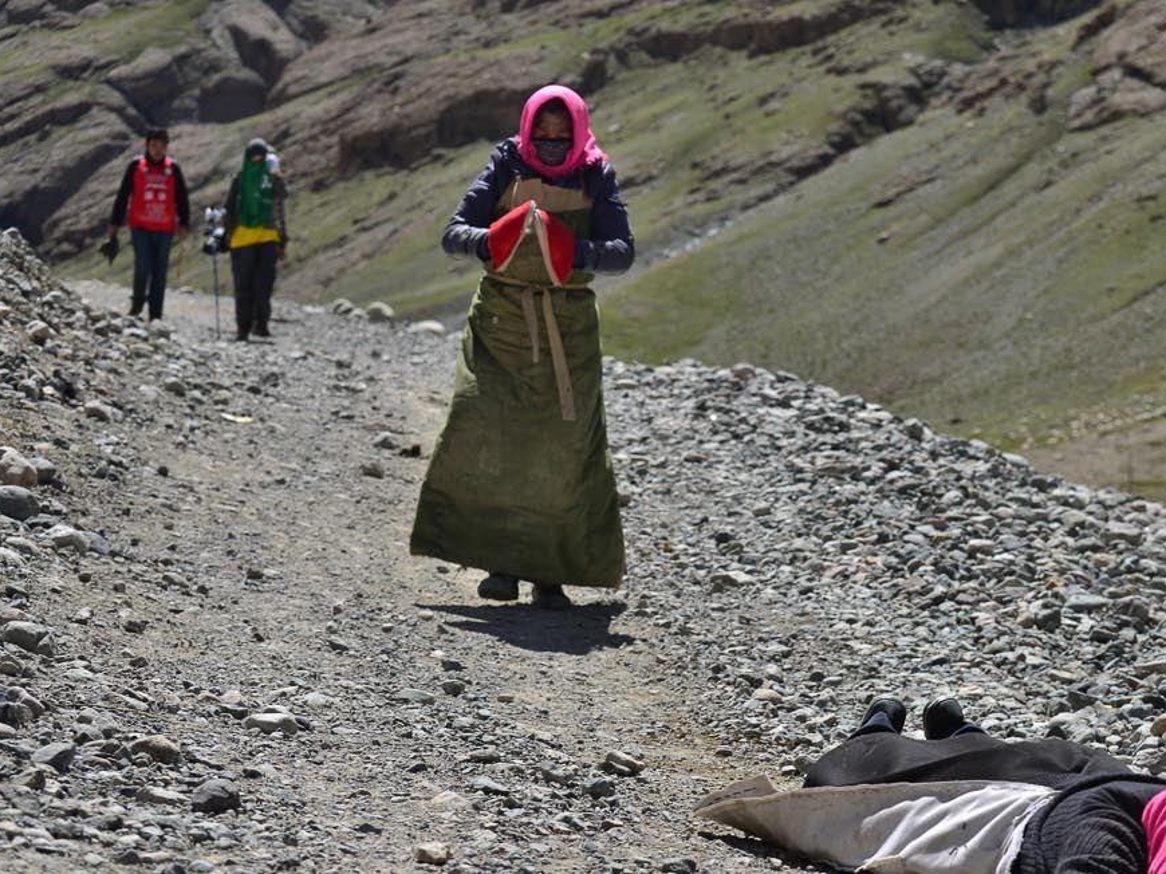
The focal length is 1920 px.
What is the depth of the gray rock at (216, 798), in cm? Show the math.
Endpoints: (190, 797), (241, 798)
True span ≈ 14.8 cm
Apparent span = √((241 − 190)² + (798 − 797)²) = 51 px
Distance from the camera = focal length × true span ÷ apparent span = 1920 × 14.8 ÷ 51 = 557.2 cm
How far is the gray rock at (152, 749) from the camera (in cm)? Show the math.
Endpoints: (131, 741), (181, 759)
True span ≈ 16.3 cm
Apparent span = √((181 − 131)² + (759 − 741)²) = 53 px
Distance from the camera = focal length × true span ÷ apparent span = 1920 × 16.3 ÷ 53 = 590.5 cm
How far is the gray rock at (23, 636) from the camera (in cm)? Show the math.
Endpoints: (0, 629), (54, 643)
True span ≈ 19.9 cm
Apparent span = √((54 − 0)² + (643 − 629)²) = 56 px
Distance from the camera = focal length × true span ÷ apparent span = 1920 × 19.9 ÷ 56 = 682.3 cm
